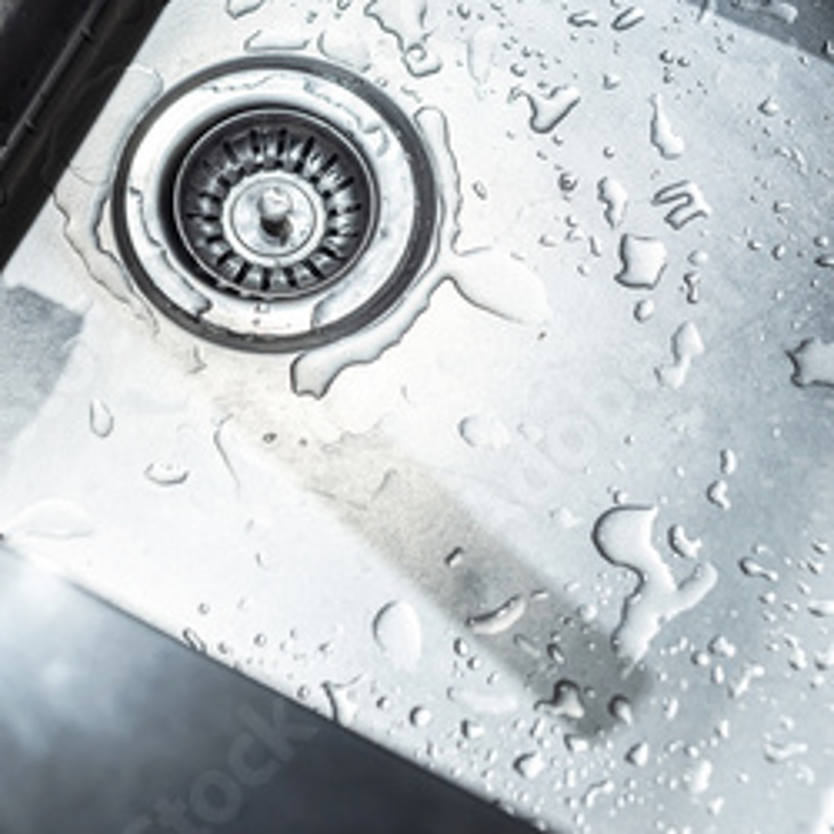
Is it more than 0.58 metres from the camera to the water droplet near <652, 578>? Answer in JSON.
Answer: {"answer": true}
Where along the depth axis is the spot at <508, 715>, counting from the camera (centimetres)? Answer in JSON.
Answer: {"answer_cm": 103.4}
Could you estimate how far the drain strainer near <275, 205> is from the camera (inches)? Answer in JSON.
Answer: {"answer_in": 43.7}
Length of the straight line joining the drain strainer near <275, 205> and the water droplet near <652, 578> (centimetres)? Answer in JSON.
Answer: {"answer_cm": 18.7}
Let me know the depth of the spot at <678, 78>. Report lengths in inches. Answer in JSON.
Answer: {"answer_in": 44.3}
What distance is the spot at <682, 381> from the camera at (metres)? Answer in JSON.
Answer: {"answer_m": 1.080}
